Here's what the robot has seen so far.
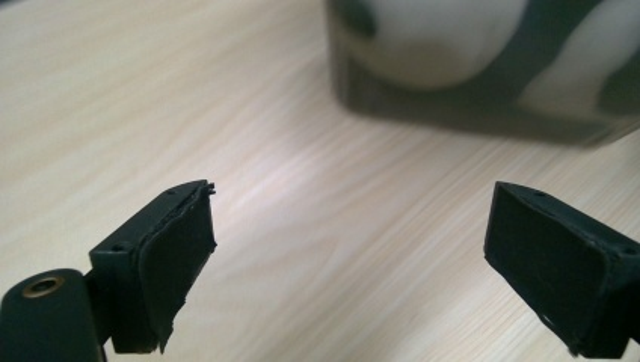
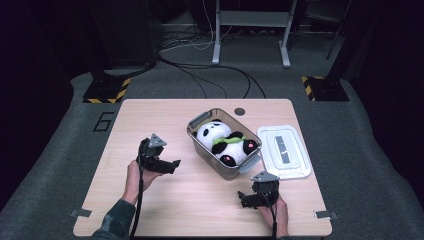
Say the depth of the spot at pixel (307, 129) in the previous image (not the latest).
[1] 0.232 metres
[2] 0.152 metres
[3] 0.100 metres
[1] 0.232 metres
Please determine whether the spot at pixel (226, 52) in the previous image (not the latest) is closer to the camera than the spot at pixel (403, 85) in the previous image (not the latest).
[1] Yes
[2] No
[2] No
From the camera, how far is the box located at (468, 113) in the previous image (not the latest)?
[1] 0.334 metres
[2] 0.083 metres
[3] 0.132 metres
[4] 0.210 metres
[4] 0.210 metres
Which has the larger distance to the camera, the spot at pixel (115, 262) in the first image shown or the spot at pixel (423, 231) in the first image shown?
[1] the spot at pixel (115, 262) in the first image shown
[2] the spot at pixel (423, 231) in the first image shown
[2] the spot at pixel (423, 231) in the first image shown
